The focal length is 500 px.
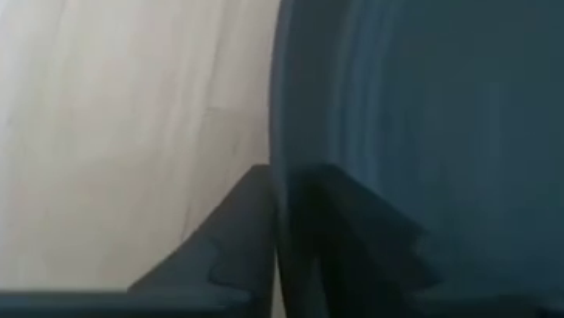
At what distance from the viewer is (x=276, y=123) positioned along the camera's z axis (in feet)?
0.352

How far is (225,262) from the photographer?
0.216ft

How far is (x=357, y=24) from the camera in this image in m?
0.118

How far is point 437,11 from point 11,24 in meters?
0.109

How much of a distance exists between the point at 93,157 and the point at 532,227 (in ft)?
0.334

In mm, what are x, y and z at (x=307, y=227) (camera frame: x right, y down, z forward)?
(5, 13, 101)

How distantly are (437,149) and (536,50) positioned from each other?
0.115 feet

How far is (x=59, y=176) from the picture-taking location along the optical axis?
4.71 inches

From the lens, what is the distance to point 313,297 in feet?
0.323

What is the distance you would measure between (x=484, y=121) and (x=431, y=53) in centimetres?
2.0

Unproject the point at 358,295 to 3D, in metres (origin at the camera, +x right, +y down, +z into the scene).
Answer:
(0.011, 0.020, 0.078)

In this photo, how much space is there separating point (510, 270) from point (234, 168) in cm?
6.4

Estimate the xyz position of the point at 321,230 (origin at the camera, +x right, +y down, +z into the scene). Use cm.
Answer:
(0.7, 1.3, 9.6)

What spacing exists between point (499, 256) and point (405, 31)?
0.055m

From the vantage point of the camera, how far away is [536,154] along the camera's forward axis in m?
0.118

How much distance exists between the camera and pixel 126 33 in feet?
0.405

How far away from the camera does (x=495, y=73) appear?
0.121 meters

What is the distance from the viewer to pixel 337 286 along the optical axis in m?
0.089
